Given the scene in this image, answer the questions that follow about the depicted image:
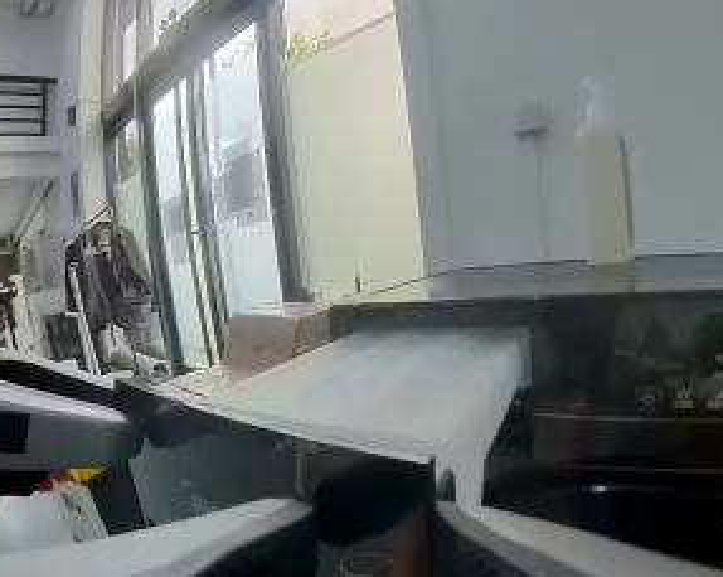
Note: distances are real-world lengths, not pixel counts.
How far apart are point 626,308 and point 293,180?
1934mm

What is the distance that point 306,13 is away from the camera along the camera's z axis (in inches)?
71.98

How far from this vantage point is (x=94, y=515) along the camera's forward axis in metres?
0.712

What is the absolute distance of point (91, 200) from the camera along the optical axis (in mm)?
3395

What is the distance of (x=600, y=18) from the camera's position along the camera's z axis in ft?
2.644

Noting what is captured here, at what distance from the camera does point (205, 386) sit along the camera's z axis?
4.472 feet

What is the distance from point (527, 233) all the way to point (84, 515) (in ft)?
4.578

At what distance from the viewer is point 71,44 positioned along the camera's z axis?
336.7 cm

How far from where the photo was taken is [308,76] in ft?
6.104

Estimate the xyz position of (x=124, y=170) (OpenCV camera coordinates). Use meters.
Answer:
(-2.311, -1.187, 3.363)

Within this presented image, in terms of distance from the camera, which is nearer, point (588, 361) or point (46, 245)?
point (588, 361)

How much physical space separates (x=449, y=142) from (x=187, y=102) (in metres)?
2.226

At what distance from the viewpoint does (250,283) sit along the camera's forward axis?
235.2cm

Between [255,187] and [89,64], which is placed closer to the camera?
[255,187]

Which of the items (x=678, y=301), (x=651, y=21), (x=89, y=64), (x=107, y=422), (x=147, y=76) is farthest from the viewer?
(x=89, y=64)

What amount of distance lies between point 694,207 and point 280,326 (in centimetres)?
138.8

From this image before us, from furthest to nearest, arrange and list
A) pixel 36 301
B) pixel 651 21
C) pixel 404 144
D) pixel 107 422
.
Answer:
pixel 36 301
pixel 404 144
pixel 651 21
pixel 107 422

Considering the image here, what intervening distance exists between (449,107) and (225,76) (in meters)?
1.823

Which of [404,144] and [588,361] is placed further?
[404,144]

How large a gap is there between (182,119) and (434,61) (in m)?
2.162

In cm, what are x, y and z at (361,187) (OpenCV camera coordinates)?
(-0.1, -46.8, 174.6)

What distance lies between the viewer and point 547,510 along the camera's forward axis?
0.790 feet

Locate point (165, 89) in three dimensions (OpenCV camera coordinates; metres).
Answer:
(-1.554, -1.597, 2.700)
